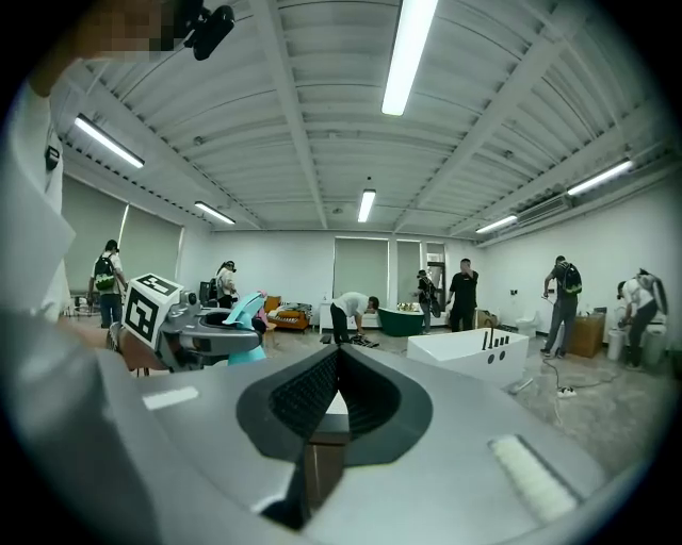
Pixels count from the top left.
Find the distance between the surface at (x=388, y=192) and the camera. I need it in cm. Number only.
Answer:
274
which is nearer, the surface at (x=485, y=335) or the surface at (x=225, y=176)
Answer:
surface at (x=485, y=335)
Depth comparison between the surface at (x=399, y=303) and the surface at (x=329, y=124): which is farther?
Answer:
surface at (x=399, y=303)
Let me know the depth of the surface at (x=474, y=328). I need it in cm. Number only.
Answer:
295
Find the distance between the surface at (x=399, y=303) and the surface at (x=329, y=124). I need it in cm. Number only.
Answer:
428
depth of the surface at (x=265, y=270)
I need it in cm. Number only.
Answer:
439
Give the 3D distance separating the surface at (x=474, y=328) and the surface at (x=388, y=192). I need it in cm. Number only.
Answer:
353
